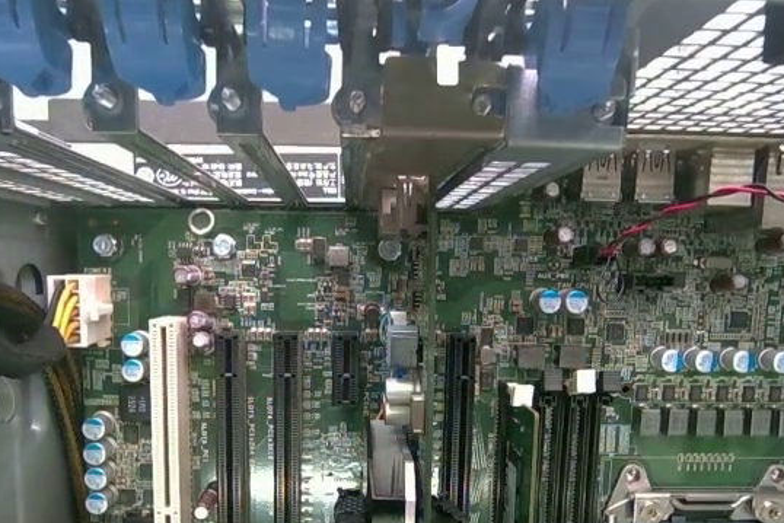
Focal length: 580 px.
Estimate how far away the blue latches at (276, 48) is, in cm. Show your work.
Actual size ≈ 1.1 cm
Edges: (246, 50), (326, 46)
Size in pixels = √((326 − 246)² + (50 − 46)²) = 80 px
Depth = focal length × actual size ÷ size in pixels = 580 × 1.1 ÷ 80 = 8.0 cm
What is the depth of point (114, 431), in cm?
20.6
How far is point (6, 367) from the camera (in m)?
0.15
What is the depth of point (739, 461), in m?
0.21
